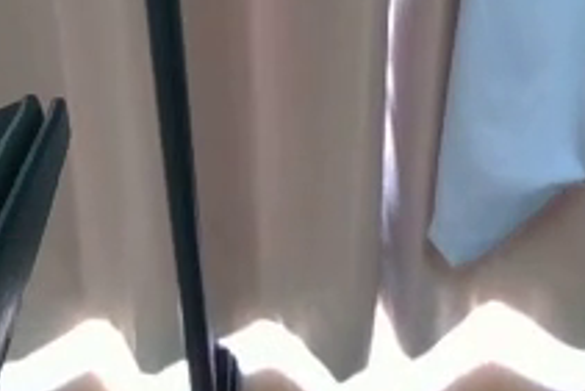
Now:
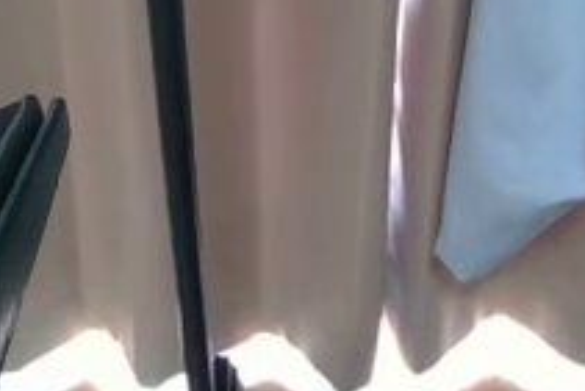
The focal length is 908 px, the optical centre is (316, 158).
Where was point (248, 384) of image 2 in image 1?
[247, 372]
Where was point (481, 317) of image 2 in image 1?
[476, 303]
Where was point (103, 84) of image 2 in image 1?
[101, 76]
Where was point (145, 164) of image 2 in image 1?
[143, 155]
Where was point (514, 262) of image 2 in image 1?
[505, 246]
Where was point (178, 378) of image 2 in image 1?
[180, 365]
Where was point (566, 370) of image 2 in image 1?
[561, 353]
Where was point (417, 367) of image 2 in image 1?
[413, 352]
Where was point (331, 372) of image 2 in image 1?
[328, 359]
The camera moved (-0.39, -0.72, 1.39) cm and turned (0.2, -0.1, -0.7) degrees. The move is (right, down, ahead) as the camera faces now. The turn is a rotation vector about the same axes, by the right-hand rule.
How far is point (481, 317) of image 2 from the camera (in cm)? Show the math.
In image 1: (476, 303)
Lens distortion: small
Without the rotation = (476, 303) rotated by (-0.2, 0.1, 0.7) degrees = (476, 308)
Parallax in y = 308 − 317 = -9 px, too small to triangulate
Estimated depth ≈ 96.6 cm
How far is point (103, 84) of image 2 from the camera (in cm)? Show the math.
In image 1: (101, 76)
Lens distortion: small
Without the rotation = (101, 76) rotated by (-0.2, 0.1, 0.7) degrees = (104, 77)
Parallax in y = 77 − 84 = -7 px, too small to triangulate
Estimated depth ≈ 77.3 cm
